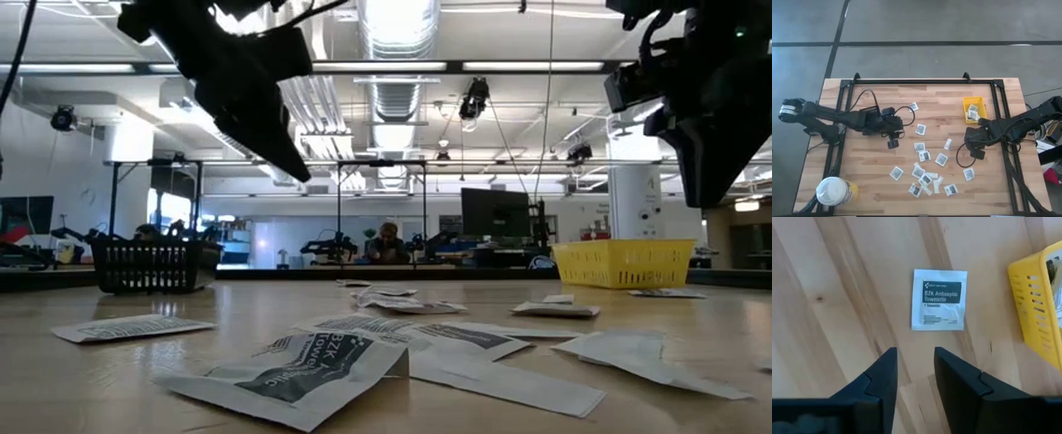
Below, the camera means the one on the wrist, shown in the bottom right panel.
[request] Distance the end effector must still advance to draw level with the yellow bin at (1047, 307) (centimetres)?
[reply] Around 4.8 cm forward.
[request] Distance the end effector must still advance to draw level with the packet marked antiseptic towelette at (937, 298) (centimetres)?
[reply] Around 8.6 cm forward.
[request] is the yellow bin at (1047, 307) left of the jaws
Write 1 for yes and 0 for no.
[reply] 0
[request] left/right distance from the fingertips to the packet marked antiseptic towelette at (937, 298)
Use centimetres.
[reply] Should be 2.3 cm right.
